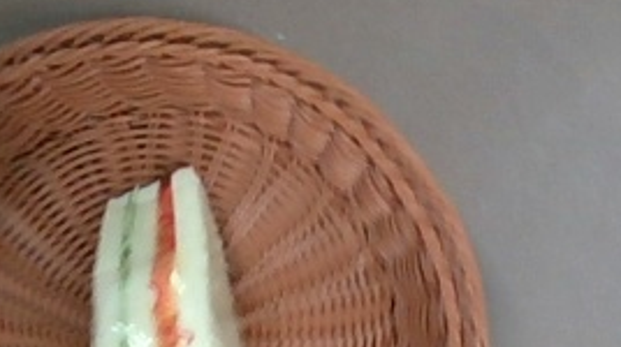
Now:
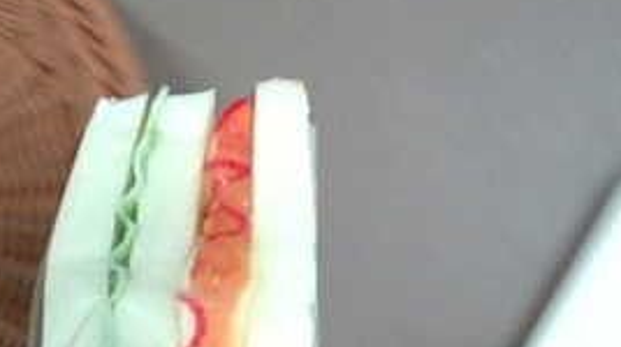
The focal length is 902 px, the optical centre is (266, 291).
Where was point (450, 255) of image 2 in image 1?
out of view
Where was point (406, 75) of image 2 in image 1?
out of view
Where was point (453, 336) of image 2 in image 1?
out of view
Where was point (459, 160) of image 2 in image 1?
out of view
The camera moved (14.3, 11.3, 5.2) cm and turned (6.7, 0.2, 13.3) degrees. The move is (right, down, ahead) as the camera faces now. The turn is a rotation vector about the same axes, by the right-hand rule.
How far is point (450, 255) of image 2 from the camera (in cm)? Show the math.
Same point in image 1: out of view, so can't triangulate
Depth ≈ 37.9 cm
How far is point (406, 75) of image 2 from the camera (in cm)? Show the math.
Same point in image 1: out of view, so can't triangulate
Depth ≈ 37.1 cm
